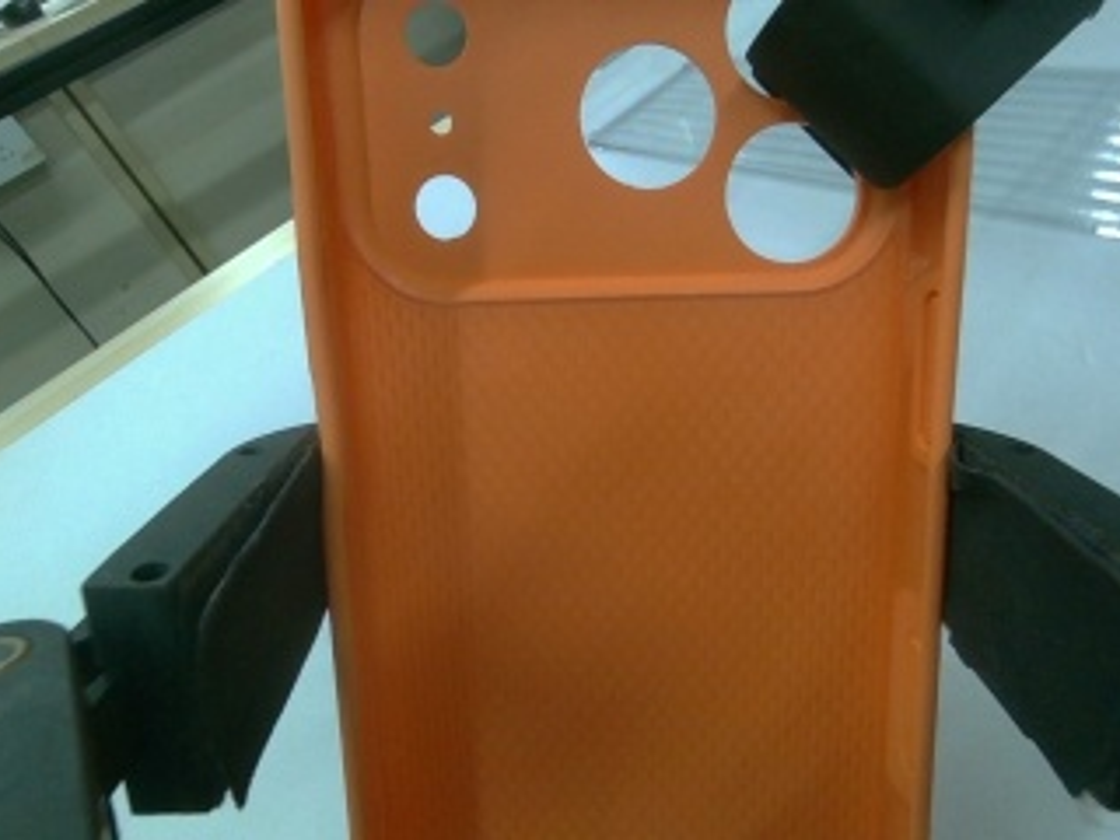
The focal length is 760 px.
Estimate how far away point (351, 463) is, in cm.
8.8
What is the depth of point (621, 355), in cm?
9.0
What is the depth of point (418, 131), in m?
0.092
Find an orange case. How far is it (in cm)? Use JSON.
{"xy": [635, 411], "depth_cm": 9.0}
